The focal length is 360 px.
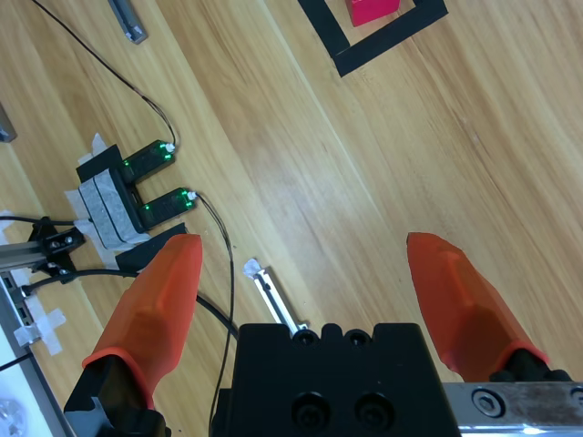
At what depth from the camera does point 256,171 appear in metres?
0.341

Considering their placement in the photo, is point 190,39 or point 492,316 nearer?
point 492,316

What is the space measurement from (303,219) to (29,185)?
0.310 meters

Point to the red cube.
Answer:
(373, 10)

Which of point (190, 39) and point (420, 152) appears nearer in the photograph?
point (420, 152)

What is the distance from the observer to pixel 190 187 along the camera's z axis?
0.355 metres

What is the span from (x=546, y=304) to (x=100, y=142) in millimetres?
449

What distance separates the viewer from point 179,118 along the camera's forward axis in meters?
0.352

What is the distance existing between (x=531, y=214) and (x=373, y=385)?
0.975 ft

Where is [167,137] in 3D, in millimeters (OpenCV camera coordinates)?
(-124, -89, 356)

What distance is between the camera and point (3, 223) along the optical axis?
401 millimetres

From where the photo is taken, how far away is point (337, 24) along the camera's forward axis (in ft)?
1.040

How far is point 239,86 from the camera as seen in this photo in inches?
13.32

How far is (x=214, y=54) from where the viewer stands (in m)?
0.341

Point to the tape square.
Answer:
(383, 41)

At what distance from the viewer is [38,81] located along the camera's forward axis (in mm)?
381

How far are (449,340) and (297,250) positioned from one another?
0.766 feet

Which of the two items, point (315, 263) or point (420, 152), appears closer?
point (420, 152)

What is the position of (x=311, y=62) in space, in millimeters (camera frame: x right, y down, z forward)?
(18, -149, 324)
